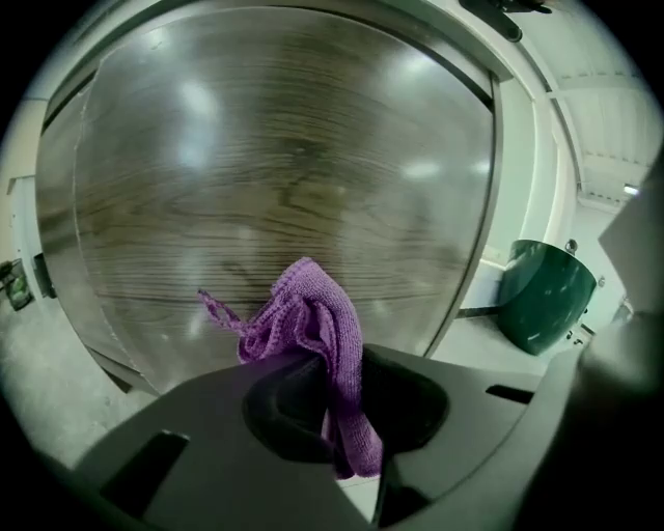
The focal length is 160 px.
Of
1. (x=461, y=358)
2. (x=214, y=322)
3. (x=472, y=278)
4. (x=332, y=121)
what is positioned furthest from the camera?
(x=461, y=358)

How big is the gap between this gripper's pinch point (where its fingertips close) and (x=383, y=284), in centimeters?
4.8

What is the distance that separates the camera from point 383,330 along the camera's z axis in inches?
5.49

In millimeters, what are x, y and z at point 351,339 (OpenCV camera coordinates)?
(7, 40, 80)

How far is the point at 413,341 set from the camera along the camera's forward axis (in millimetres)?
168

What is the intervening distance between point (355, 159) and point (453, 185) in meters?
0.09

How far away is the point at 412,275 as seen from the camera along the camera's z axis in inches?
4.78

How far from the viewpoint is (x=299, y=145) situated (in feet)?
0.22

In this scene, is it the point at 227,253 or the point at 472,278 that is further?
the point at 472,278

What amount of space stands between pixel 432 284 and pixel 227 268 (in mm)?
162

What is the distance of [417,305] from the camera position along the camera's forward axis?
14.0cm

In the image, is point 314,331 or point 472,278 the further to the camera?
point 472,278

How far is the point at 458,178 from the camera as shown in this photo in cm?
9.8

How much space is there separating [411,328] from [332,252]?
0.13m

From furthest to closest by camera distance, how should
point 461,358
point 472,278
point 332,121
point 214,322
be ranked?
point 461,358
point 472,278
point 214,322
point 332,121

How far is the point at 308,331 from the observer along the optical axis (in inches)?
3.65

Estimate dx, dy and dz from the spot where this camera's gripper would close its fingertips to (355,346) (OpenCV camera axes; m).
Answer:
(0.002, -0.010, -0.031)

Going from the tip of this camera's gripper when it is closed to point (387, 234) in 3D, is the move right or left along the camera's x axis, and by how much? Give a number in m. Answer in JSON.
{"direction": "right", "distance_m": 0.025}

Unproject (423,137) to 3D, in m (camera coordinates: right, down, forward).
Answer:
(0.057, -0.085, 0.079)

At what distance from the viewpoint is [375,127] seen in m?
0.07

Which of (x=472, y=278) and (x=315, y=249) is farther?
(x=472, y=278)

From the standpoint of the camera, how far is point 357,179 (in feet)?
0.27

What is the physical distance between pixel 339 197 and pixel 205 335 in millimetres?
133

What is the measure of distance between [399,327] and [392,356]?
0.251 ft

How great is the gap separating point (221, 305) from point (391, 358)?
11.2 cm

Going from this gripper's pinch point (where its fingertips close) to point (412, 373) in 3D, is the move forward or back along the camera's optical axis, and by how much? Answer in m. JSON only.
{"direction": "back", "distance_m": 0.050}

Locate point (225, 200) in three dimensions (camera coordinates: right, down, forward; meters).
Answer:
(-0.057, -0.033, 0.066)
